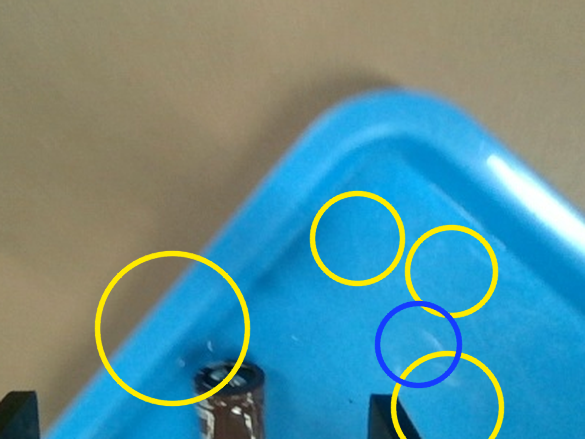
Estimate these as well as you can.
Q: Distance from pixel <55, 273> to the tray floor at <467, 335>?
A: 0.174 meters
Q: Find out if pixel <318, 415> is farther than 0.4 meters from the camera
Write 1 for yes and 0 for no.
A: 0
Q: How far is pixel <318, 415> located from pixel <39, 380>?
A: 0.128 meters
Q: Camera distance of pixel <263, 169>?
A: 0.220 meters
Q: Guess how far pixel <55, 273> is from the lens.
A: 0.237 meters
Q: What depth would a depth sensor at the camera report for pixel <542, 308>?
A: 0.224 meters
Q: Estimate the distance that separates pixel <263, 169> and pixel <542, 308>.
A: 0.120 meters
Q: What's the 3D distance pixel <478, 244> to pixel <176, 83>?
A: 0.132 meters
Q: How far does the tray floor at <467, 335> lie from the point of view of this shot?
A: 0.228 meters
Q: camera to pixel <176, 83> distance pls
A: 0.215 meters
